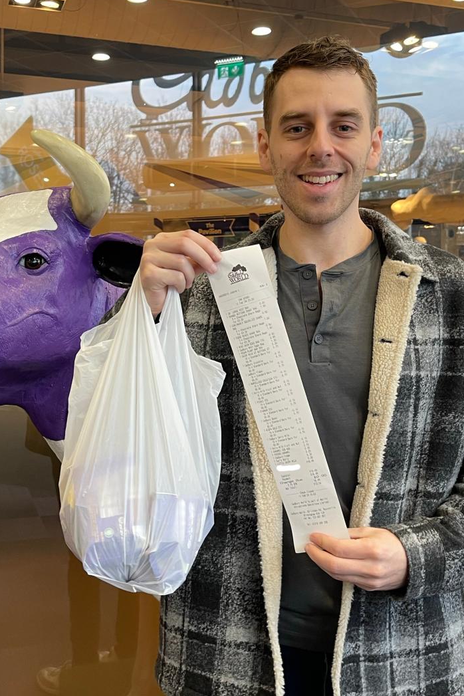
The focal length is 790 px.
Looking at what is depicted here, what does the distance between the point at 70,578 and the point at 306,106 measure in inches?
59.1

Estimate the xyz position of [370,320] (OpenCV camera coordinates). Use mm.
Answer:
(188, -38, 1088)

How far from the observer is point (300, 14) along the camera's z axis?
88.7 inches

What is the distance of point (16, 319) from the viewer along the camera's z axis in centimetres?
147

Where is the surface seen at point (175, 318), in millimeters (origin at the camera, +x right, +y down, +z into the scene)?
(-77, -41, 1085)

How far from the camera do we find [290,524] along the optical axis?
107cm

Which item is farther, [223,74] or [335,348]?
[223,74]

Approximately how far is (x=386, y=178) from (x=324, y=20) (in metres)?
0.48

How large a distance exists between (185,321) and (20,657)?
1371 mm

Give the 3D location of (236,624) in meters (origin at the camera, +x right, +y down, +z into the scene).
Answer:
(0.01, 0.37, 1.07)

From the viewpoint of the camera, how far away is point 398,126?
7.81 ft

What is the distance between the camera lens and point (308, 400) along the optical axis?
106 cm

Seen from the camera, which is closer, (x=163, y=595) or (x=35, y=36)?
(x=163, y=595)

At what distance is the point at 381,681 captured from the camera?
1.04 metres

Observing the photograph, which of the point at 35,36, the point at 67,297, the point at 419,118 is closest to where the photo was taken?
the point at 67,297

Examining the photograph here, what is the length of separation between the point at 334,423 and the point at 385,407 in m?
0.08

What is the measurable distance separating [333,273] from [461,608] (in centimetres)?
50

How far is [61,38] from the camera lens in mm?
2000

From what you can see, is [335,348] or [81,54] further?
[81,54]

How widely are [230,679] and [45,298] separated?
0.78m

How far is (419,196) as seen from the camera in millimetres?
2387

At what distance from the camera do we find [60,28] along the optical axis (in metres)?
2.00

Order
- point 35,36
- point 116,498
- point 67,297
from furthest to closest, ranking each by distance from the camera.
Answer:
point 35,36, point 67,297, point 116,498
